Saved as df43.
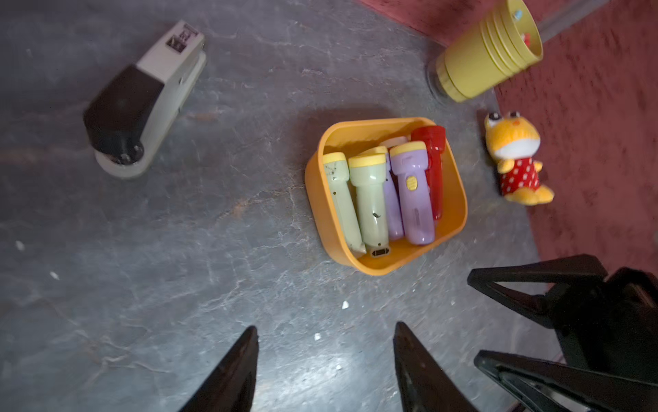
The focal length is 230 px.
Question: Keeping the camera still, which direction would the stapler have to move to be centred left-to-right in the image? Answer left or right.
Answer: right

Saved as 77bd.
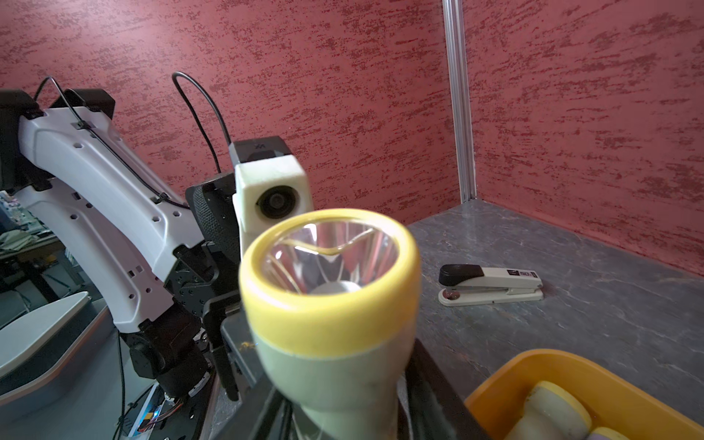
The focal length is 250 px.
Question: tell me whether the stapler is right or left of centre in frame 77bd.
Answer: right

